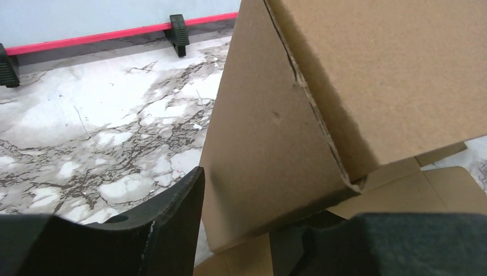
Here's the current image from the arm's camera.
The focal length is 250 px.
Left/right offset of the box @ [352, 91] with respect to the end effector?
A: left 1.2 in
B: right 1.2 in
B
